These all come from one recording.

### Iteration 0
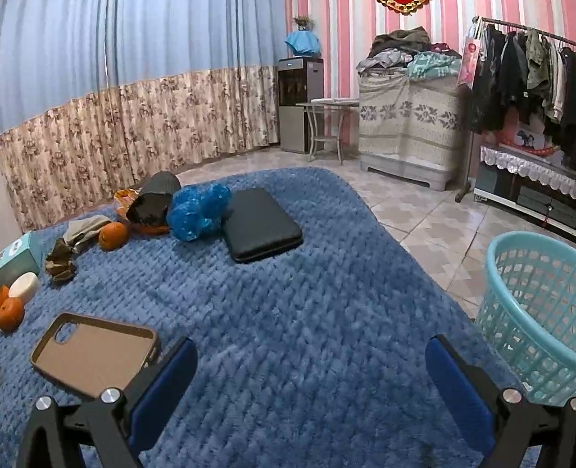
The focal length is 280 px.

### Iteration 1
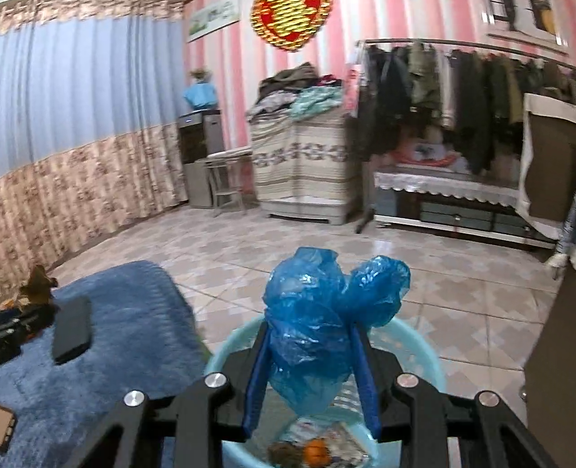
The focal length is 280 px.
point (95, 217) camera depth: 2.241 metres
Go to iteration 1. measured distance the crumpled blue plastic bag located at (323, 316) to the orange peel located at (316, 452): 0.373 metres
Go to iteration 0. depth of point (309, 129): 2.679 metres
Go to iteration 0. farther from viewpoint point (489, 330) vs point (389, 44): point (389, 44)
